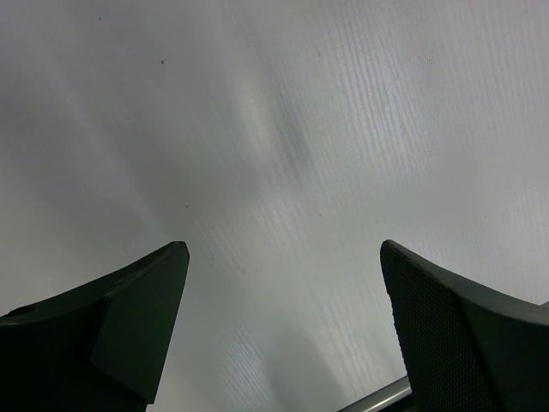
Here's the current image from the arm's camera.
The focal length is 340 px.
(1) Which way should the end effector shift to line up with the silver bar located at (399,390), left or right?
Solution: Horizontally, the silver bar located at (399,390) is offset from the gripper to the right.
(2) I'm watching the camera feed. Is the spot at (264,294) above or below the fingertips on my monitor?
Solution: The spot at (264,294) appears below the fingertips in the picture.
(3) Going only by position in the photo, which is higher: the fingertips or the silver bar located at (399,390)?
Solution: The fingertips are higher in the photo.
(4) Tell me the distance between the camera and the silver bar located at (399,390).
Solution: Seen from the camera, the silver bar located at (399,390) lies at a depth of 29.2 cm.
